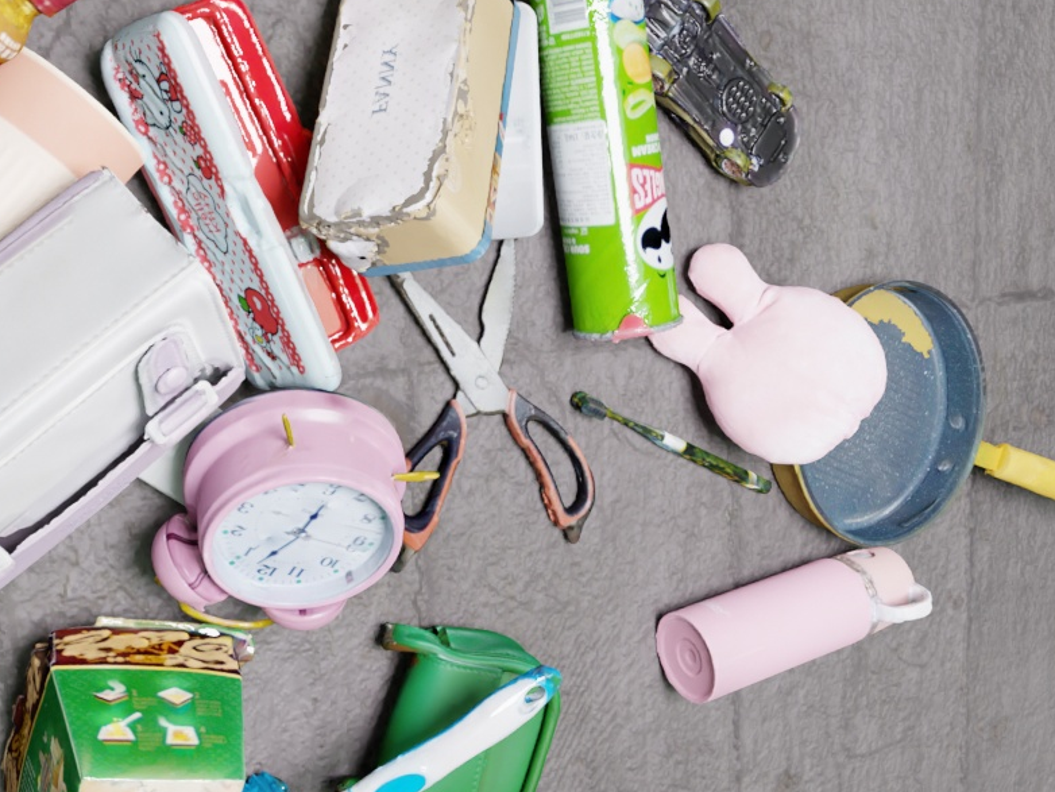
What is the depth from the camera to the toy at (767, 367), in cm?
83.2
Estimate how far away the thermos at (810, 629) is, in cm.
88.2
